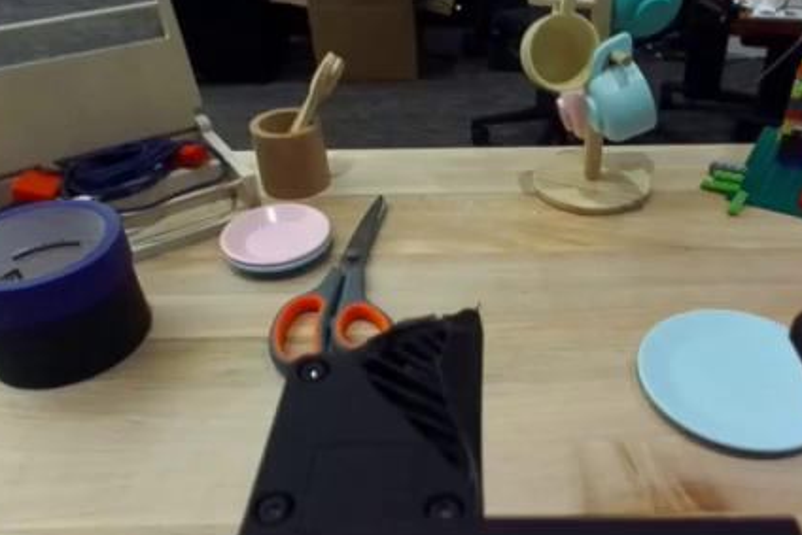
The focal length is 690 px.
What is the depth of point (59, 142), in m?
0.539
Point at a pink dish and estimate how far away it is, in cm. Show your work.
Position in the image: (275, 233)
Endpoints: (220, 238), (329, 230)
Size in the image = sqrt((329 - 220)^2 + (238 - 230)^2) = 109 px
Actual size ≈ 7.9 cm
Depth = focal length * actual size / size in the image = 690 * 7.9 / 109 = 50.0 cm
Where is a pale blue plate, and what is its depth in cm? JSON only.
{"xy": [725, 380], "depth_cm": 40.6}
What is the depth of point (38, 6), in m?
3.239
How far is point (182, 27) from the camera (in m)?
2.836
